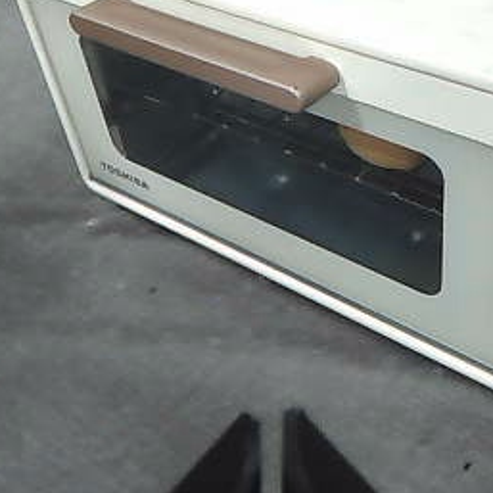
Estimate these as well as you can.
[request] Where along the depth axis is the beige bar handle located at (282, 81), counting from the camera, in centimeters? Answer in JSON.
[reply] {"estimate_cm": 34.4}
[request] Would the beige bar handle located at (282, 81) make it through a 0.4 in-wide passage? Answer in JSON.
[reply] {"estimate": false}
